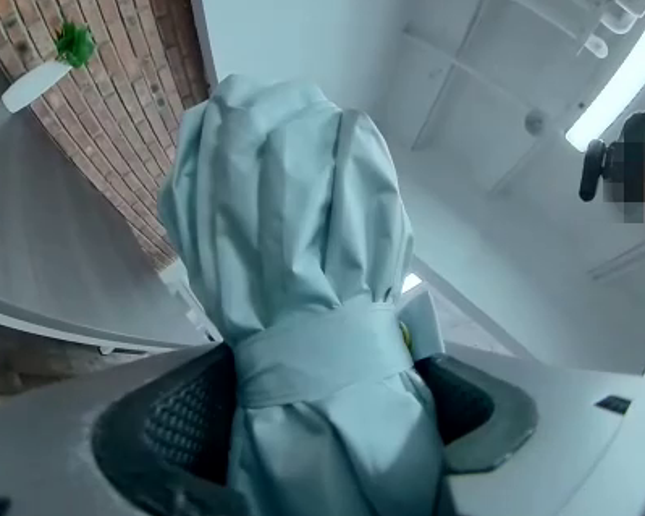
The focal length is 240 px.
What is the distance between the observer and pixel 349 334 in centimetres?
8.4

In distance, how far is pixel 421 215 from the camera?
2123 millimetres

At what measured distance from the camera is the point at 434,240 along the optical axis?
2047mm

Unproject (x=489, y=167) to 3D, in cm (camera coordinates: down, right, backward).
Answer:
(-85.4, 164.6, -200.7)

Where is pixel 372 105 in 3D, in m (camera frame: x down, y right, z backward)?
(-1.429, 0.477, -2.002)

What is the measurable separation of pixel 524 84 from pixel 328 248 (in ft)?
7.685

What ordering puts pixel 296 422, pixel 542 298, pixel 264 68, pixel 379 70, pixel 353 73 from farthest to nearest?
pixel 542 298, pixel 379 70, pixel 353 73, pixel 264 68, pixel 296 422

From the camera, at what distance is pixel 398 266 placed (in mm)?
96

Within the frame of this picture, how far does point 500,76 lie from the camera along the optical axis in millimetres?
1344

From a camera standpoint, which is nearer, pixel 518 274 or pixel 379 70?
pixel 379 70

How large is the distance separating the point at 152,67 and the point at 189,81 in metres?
0.190

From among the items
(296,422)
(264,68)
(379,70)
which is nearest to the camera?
(296,422)

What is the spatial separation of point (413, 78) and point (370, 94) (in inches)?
16.87

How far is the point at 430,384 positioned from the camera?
87 millimetres

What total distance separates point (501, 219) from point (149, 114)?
294.6 cm

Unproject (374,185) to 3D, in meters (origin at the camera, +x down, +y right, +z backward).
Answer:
(-0.029, 0.021, -0.092)

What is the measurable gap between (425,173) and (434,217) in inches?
20.40

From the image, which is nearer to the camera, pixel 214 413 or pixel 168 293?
pixel 214 413

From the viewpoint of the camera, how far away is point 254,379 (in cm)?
8.6

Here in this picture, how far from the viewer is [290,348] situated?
0.084 metres

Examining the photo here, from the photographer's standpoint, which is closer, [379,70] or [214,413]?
[214,413]

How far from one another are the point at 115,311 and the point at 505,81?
101.62 inches

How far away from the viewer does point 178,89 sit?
822 mm
